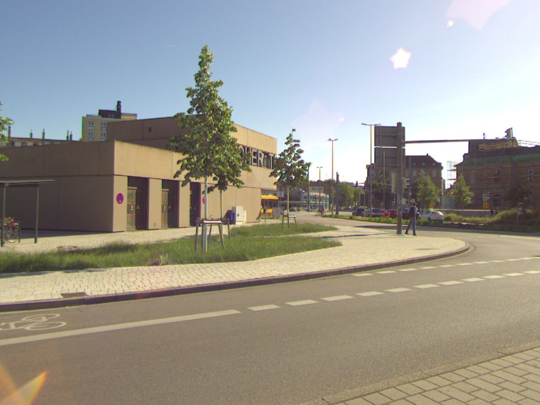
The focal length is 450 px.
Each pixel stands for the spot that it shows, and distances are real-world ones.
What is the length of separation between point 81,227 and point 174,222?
5.97 meters

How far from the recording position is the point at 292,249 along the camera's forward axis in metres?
14.5

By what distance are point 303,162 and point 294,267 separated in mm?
17264

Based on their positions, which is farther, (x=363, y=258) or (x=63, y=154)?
(x=63, y=154)

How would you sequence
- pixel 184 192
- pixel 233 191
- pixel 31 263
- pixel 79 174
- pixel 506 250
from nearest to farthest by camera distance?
pixel 31 263 < pixel 506 250 < pixel 79 174 < pixel 184 192 < pixel 233 191

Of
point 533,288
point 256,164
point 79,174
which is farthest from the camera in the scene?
point 256,164

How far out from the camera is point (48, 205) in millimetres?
24568

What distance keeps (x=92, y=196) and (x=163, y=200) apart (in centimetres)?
510

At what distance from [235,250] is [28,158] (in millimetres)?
18368

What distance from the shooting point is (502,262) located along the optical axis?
11.3 metres

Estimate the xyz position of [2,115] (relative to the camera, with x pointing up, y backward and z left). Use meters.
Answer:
(2.11, -11.26, 6.76)

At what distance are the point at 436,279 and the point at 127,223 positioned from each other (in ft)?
62.5

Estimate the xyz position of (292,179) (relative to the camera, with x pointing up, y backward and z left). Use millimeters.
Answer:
(1274, -26389, -1270)

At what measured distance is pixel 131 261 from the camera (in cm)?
1158

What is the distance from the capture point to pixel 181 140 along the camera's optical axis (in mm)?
13352

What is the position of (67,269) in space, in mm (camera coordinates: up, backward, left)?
(-1425, -9998, 4492)

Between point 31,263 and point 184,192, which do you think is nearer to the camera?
point 31,263

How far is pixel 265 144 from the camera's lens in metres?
41.1

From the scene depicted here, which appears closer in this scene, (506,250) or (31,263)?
(31,263)

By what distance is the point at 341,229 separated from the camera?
25.4 m

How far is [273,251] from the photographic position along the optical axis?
13817mm

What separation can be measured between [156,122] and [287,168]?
1183cm

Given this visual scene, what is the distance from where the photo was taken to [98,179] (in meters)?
23.2
